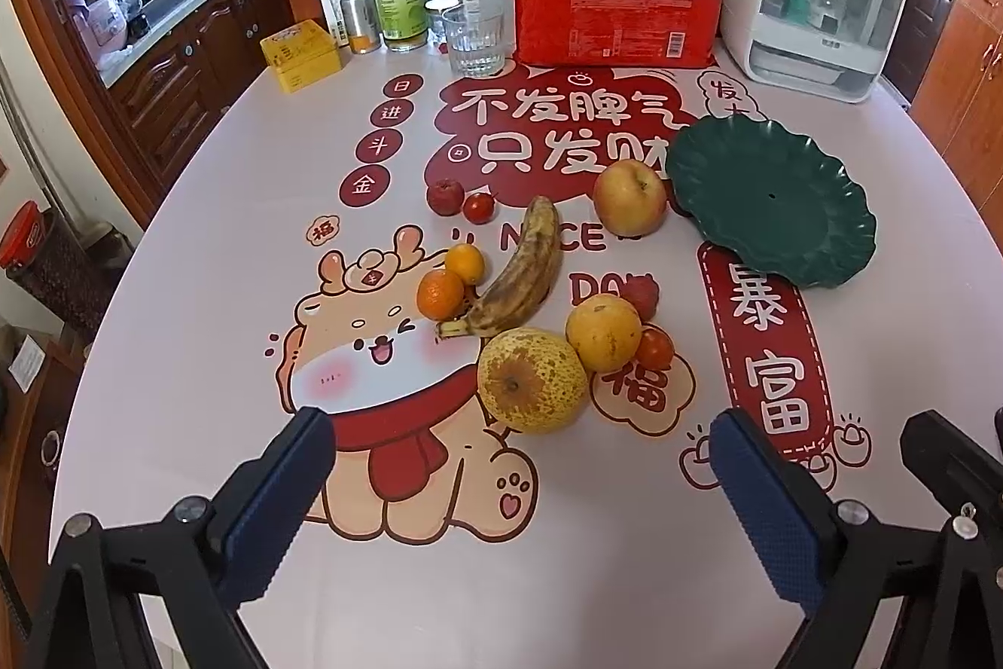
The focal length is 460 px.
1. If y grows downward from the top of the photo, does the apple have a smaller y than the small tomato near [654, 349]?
Yes
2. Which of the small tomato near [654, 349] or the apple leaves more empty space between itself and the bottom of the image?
The apple
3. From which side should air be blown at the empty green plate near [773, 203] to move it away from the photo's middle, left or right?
Left
